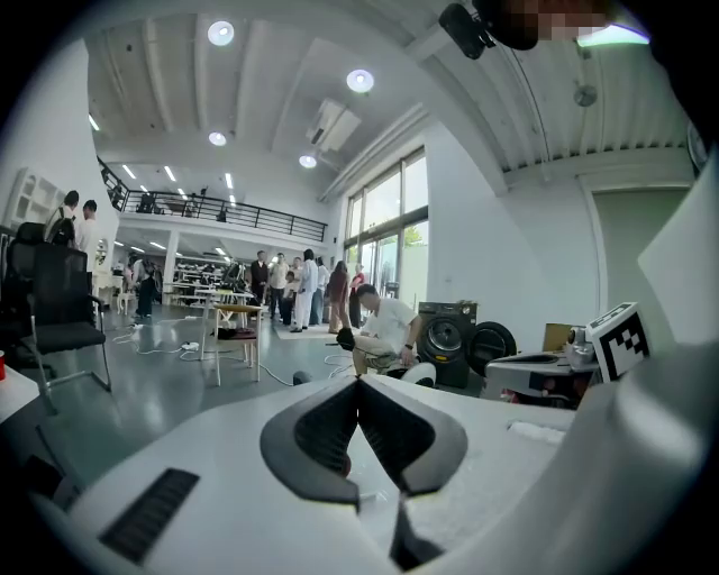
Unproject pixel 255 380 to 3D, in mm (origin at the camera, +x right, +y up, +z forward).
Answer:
(-920, -811, 1275)

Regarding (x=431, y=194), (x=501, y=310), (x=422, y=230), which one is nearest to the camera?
(x=501, y=310)

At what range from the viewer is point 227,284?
1.65m

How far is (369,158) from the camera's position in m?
3.89

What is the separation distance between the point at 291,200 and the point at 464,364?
21.397 feet

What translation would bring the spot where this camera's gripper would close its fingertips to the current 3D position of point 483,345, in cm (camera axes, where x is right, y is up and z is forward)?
(104.2, -41.7, 109.3)

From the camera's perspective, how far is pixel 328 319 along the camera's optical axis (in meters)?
4.53

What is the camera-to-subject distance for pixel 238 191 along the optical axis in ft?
14.84

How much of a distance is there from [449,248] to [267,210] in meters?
5.50

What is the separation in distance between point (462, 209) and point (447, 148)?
1.29 meters

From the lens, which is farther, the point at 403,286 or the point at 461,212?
the point at 403,286

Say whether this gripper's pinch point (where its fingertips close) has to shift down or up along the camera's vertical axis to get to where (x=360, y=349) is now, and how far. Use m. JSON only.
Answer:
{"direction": "down", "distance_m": 0.428}

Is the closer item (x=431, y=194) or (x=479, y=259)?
(x=479, y=259)

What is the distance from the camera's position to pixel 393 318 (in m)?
1.40

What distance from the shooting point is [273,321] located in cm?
375.4

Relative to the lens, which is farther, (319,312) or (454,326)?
(319,312)

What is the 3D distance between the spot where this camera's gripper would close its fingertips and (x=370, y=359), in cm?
130.2

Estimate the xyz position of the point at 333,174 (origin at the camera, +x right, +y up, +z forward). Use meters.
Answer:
(-0.930, 4.186, 5.445)

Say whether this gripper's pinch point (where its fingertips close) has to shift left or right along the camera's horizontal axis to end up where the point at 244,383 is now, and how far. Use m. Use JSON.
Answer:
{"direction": "left", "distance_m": 0.981}

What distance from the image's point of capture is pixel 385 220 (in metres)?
4.01

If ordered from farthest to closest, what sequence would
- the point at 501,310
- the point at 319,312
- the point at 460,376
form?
the point at 319,312 → the point at 501,310 → the point at 460,376

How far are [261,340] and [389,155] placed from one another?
4.79 metres

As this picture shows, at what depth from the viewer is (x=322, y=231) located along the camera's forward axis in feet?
20.12

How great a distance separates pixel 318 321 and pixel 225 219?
4544mm

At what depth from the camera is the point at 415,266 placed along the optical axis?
3260 millimetres

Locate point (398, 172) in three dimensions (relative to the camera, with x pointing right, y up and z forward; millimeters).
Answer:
(994, 2958, 3722)

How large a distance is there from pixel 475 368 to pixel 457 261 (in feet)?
5.08
